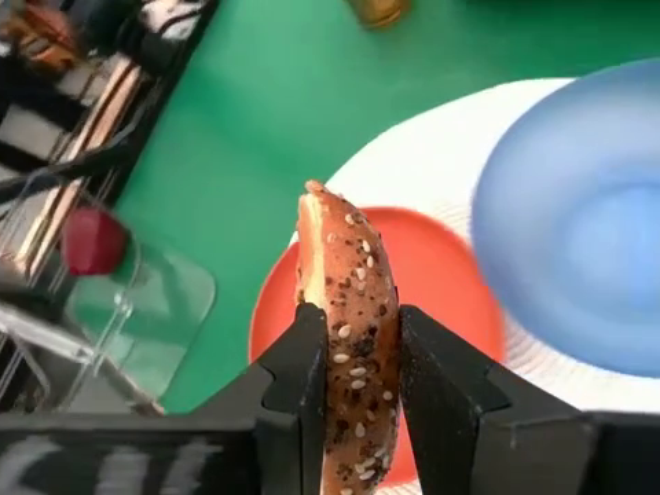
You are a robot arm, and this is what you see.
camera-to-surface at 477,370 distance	0.074 m
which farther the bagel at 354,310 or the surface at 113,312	the surface at 113,312
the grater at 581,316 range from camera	no grater visible
